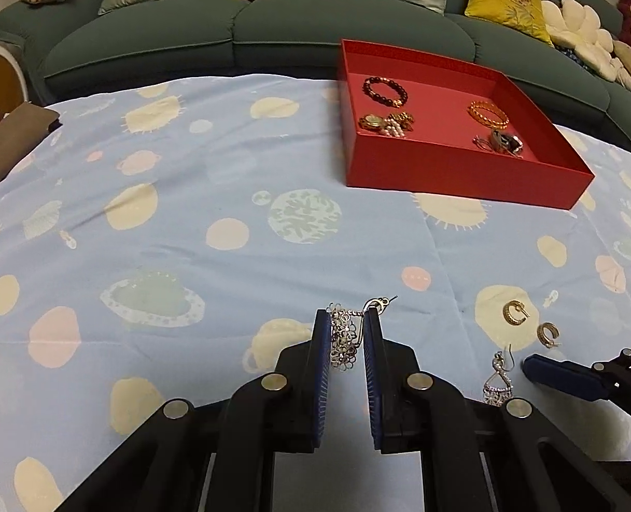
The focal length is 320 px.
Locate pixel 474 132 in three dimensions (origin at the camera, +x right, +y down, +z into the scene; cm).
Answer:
(18.1, -14.2, 31.7)

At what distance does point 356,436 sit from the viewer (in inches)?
5.51

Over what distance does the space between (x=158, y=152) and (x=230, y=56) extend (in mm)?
675

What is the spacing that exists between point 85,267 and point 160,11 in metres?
0.96

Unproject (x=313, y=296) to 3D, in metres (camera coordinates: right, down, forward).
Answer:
(-0.001, 0.023, 0.186)

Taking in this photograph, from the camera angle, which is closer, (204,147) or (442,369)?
(442,369)

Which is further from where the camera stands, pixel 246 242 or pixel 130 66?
pixel 130 66

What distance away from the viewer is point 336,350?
119 millimetres

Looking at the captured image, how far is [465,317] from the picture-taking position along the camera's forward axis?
7.13 inches

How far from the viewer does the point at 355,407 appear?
0.15 meters

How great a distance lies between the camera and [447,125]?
1.048 feet

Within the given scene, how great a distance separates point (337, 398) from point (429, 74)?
41.2cm

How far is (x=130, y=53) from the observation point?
67.1 cm

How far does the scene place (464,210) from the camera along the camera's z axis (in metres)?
0.24

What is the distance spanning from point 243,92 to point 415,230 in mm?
250

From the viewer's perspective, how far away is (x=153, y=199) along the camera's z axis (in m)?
0.22

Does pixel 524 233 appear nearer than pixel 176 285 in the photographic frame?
No

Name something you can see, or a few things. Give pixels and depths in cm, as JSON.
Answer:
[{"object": "red tray", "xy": [462, 176], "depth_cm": 22.6}, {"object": "cloth", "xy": [193, 204], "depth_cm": 22.2}]
